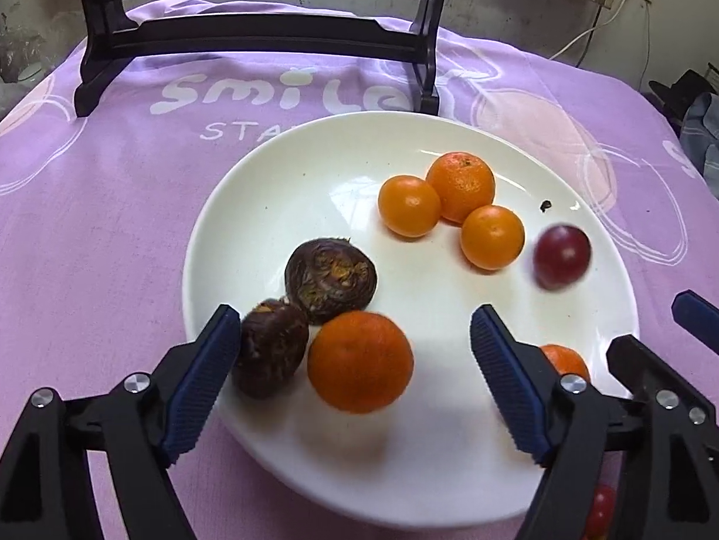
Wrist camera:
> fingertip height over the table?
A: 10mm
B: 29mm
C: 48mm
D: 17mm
C: 48mm
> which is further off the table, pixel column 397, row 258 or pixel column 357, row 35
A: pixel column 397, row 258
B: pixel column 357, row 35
B: pixel column 357, row 35
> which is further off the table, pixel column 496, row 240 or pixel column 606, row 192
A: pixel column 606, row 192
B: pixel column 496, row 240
B: pixel column 496, row 240
